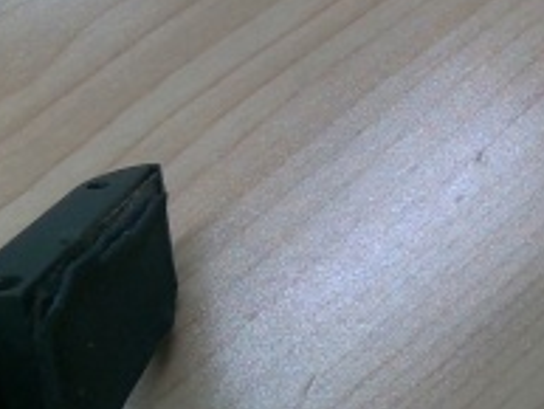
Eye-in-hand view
The spot at (x=94, y=74) closer than 8 cm to the lens?
1: No 2: Yes
Answer:
1
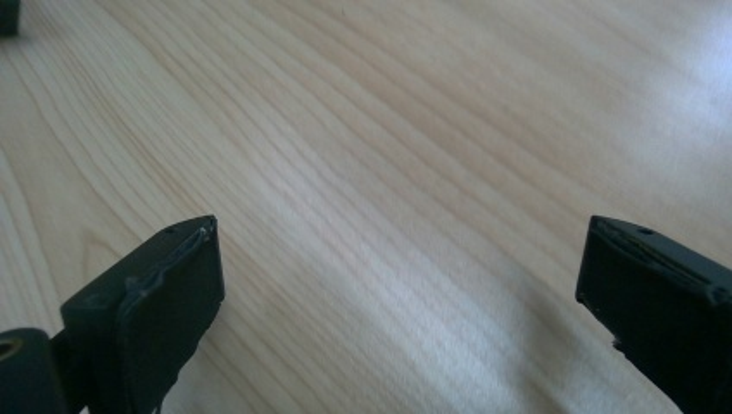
The spot at (x=631, y=81) closer than 9.1 cm to the lens?
1: Yes 2: No
Answer:
2
